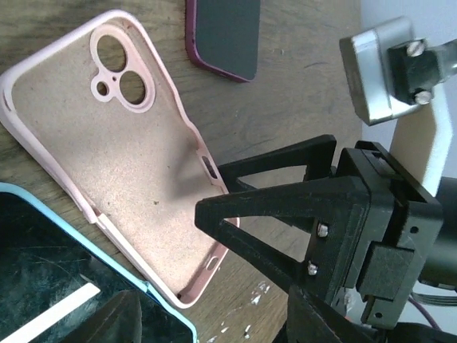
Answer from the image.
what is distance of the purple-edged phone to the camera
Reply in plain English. Its depth is about 0.200m.
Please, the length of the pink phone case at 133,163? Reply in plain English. Looks like 0.152m.
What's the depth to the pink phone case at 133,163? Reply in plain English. Roughly 0.161m from the viewpoint.
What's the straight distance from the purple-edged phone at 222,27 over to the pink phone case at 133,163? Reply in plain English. Close to 0.110m.
